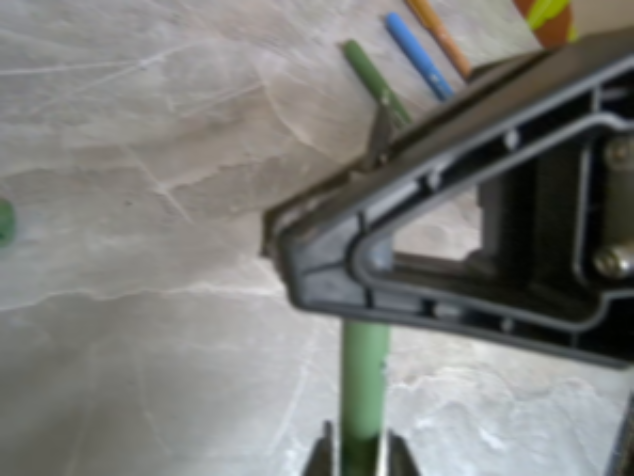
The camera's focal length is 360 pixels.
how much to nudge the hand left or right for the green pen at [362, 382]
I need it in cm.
0.2 centimeters to the right
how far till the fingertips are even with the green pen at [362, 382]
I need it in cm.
roughly 0.6 centimeters
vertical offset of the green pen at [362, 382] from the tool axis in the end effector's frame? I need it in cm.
2.1 centimeters up
